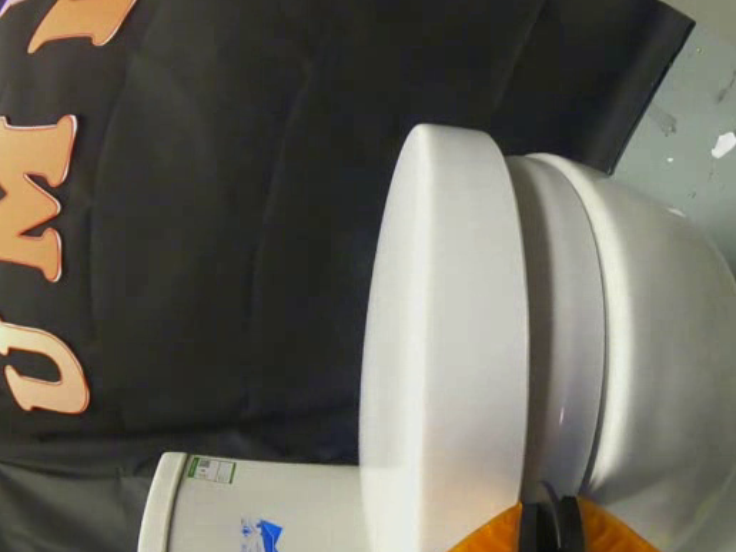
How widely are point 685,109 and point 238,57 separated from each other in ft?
2.876

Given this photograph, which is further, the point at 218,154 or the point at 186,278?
the point at 186,278

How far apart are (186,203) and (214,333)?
0.367 m

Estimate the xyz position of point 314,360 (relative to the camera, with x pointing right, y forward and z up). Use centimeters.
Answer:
(-14.7, 120.3, -24.1)

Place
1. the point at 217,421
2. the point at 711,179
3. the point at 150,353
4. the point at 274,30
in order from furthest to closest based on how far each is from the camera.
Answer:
the point at 217,421
the point at 150,353
the point at 274,30
the point at 711,179

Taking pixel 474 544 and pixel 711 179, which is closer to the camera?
pixel 474 544

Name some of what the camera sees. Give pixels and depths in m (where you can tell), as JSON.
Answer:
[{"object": "toilet tank", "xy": [251, 551], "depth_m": 0.465}, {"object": "bowl", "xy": [659, 351]}]

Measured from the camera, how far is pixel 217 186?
3.120 feet

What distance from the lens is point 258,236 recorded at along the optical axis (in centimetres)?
101.5

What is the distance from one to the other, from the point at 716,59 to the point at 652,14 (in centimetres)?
28.6

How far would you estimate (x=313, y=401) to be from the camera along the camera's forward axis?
1.281m

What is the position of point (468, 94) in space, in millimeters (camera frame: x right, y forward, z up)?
(175, 896, 434)

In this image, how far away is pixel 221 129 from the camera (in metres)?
0.893

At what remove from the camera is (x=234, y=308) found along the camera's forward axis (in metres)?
1.095

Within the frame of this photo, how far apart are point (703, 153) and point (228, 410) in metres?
1.337

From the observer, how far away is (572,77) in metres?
0.874

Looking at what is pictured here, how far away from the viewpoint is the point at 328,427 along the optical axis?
133.9cm

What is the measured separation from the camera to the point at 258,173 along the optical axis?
0.947m
